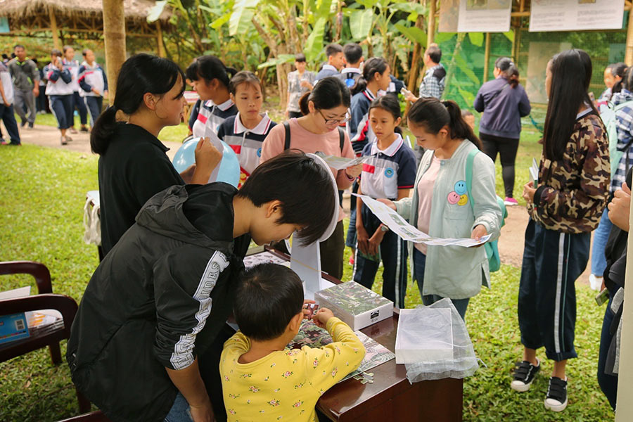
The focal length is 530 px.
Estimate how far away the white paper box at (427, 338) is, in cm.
179.5
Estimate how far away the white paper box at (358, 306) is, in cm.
203.3
